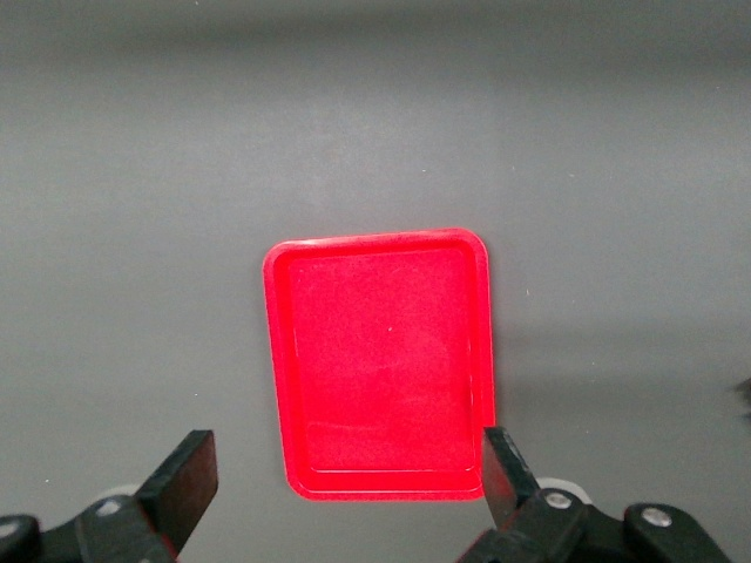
How far are the pincers' tips from the red tray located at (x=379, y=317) (metres)?
Close to 0.402 meters.

